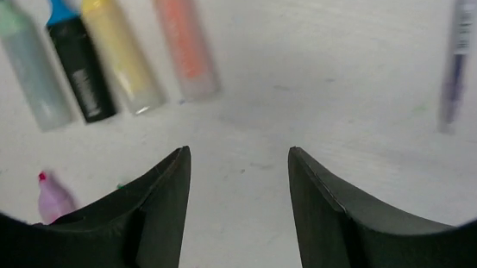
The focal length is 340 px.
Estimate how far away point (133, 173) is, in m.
0.26
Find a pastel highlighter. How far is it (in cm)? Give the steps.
Pixel: (174, 5)
Opposite edges: (162, 28), (196, 18)
Apparent span = √((196 - 162)² + (28 - 18)²) = 35 px
Real span ≈ 2.3 cm
Depth = focal length · real span / apparent span = 340 · 2.3 / 35 = 22.3 cm
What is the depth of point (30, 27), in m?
0.24
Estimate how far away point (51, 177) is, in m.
0.26
